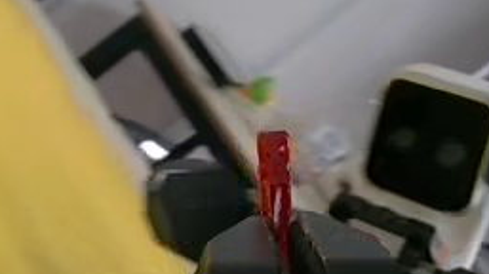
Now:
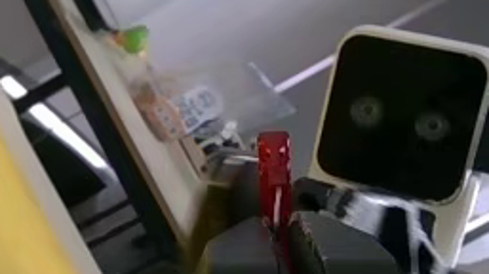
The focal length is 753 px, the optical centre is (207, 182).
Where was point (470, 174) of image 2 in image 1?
moved
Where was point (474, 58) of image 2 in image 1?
moved
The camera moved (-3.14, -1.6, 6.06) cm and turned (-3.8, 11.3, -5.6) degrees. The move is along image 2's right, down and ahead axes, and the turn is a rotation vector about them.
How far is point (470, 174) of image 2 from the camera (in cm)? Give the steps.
In image 1: it moved, so can't triangulate
Estimated depth ≈ 19.9 cm
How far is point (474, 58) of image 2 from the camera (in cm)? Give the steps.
In image 1: it moved, so can't triangulate
Estimated depth ≈ 20.1 cm
